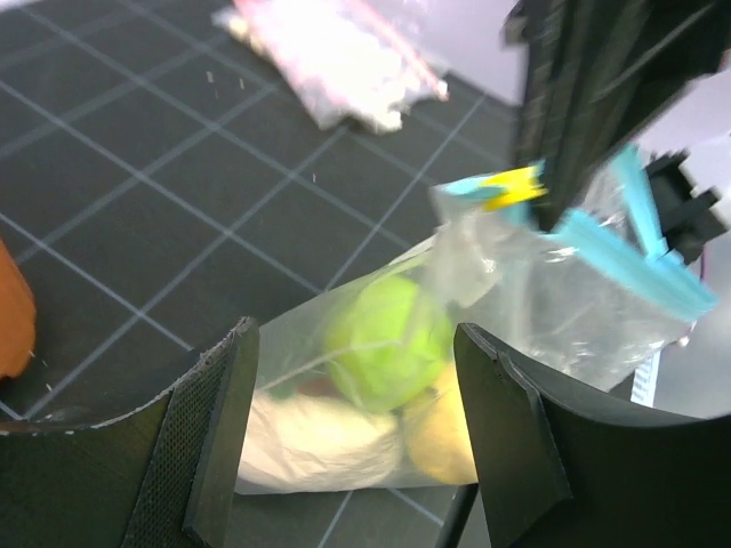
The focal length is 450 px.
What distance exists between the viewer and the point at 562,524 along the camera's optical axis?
2.91 inches

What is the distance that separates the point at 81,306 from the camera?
0.35 meters

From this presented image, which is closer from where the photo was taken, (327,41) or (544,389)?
(544,389)

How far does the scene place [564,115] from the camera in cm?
11.7

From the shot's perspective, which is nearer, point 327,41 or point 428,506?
point 428,506

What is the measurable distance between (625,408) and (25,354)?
37.4 centimetres

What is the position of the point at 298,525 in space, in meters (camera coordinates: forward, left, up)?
(0.306, 0.047, -0.171)

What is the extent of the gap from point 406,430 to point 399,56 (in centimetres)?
55.9

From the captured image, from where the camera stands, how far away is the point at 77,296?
356mm

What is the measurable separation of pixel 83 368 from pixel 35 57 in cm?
38.2

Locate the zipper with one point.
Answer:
[623,246]

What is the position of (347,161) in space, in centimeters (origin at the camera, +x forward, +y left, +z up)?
(51.4, 2.2, 13.2)

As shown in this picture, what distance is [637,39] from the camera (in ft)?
0.42

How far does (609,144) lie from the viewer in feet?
0.46

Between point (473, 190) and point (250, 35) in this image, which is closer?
point (473, 190)

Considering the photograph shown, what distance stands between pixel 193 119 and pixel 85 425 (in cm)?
49.7

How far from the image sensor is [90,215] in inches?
15.69

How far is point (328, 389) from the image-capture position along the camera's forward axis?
0.854 feet
